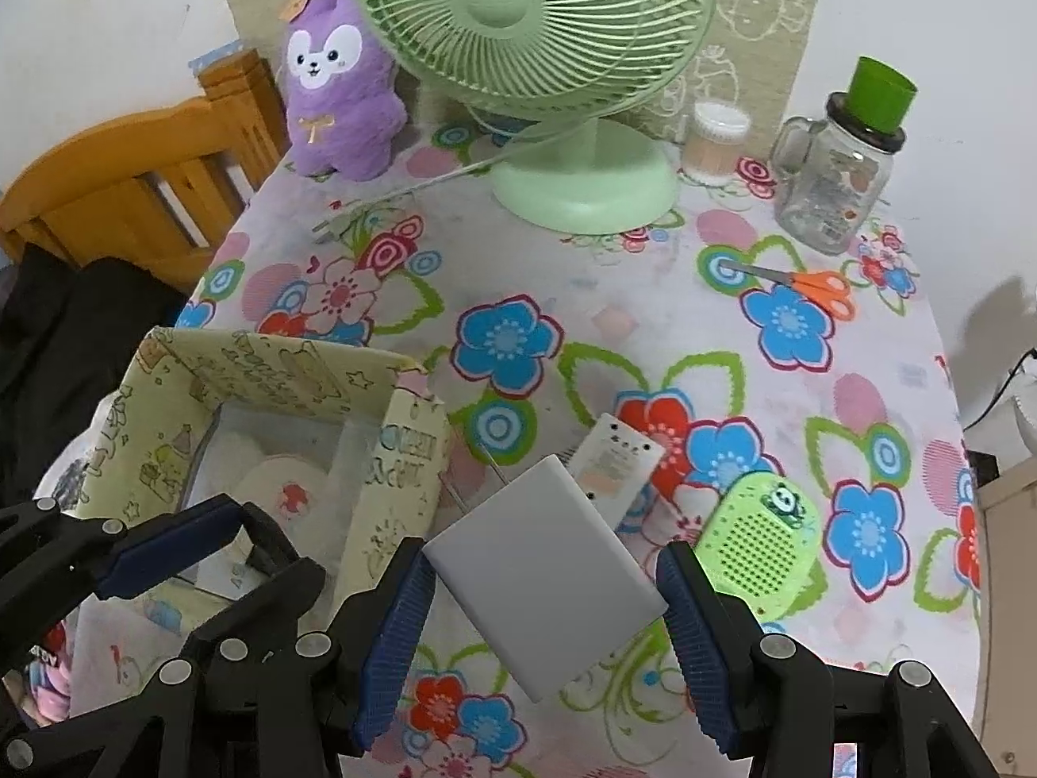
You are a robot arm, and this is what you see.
Prompt: Moving the white charger block at (x=534, y=565) horizontally to reach the green perforated panda plate at (x=758, y=544): right or left?
Response: Right.

Prompt: If the white charger block at (x=534, y=565) were pushed to the green perforated panda plate at (x=758, y=544), would it move closer to the viewer or farther from the viewer?
Response: Farther.

Prompt: is the white charger block at (x=534, y=565) more than 2.7 cm across
Response: Yes.

